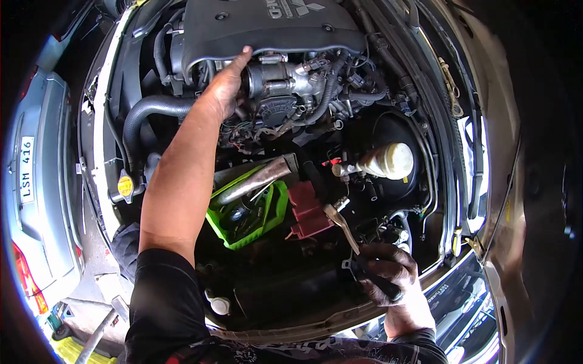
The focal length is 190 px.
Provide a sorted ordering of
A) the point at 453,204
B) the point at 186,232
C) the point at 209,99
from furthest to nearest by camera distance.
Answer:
1. the point at 453,204
2. the point at 209,99
3. the point at 186,232

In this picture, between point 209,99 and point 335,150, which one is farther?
point 335,150

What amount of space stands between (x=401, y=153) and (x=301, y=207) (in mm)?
236

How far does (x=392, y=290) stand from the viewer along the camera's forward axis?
0.188 m

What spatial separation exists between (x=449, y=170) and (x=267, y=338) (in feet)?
1.810

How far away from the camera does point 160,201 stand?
0.625 ft

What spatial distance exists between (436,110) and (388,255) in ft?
1.097

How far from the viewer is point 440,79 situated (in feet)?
0.878

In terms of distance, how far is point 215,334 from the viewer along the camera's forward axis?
32.3 centimetres

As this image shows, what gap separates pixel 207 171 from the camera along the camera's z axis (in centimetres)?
26.0

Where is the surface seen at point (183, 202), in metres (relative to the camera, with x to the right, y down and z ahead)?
(-0.143, 0.016, 0.216)

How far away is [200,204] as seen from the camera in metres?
0.251

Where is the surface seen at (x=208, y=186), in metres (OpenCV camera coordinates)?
(-0.129, -0.007, 0.270)

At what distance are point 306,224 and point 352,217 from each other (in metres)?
0.301

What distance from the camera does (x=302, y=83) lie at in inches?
12.78

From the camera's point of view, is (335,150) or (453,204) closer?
(453,204)

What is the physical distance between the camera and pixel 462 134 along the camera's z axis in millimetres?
286

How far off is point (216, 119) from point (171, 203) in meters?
0.153

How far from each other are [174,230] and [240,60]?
0.912 feet

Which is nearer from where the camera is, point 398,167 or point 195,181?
point 195,181

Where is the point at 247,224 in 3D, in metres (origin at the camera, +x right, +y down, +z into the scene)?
(-0.125, 0.094, 0.505)

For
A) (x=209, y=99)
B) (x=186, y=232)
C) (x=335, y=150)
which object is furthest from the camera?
(x=335, y=150)

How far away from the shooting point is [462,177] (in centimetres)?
30.9
